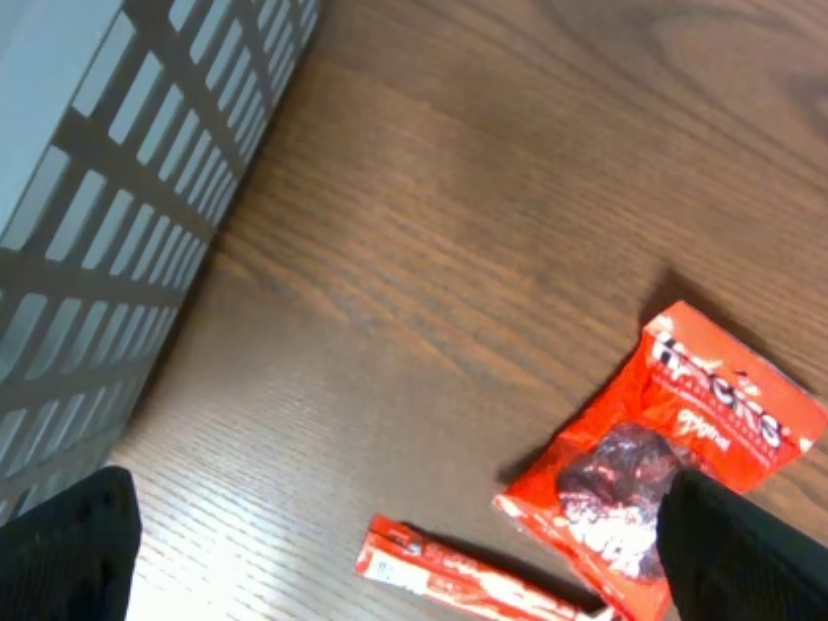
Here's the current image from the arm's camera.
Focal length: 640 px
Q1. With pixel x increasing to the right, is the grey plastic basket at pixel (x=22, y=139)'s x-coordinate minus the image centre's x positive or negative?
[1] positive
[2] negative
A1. 2

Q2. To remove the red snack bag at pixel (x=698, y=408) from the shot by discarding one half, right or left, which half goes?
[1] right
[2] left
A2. 1

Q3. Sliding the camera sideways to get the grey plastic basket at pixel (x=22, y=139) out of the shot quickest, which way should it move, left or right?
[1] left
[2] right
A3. 2

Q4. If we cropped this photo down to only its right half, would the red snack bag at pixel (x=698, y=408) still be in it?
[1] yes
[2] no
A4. 1

